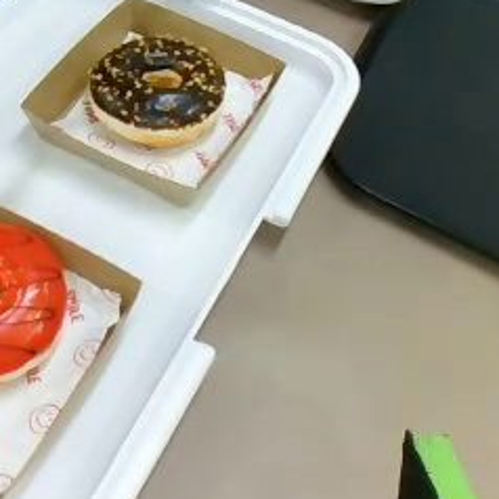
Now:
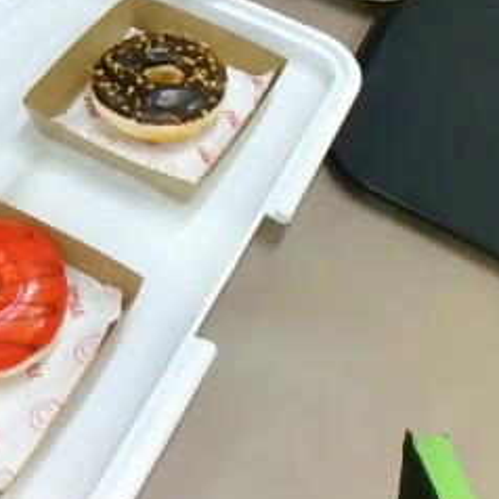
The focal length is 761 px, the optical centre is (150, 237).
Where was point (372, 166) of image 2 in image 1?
[370, 170]
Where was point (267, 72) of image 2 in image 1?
[265, 76]
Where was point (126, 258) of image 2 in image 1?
[125, 263]
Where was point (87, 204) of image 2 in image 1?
[85, 208]
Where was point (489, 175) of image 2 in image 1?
[488, 177]
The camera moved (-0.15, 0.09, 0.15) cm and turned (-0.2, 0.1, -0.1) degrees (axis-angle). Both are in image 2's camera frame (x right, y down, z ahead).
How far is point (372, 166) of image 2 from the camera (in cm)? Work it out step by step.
Same point in image 1: (370, 170)
Lens distortion: too large to triangulate
Depth ~ 51.9 cm
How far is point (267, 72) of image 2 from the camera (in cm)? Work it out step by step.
Same point in image 1: (265, 76)
Lens distortion: small
Without the rotation = (265, 76) rotated by (0.2, -0.1, 0.1) degrees = (264, 73)
Disparity in x = 264 - 267 = -3 px, too small to triangulate
Depth ~ 53.5 cm
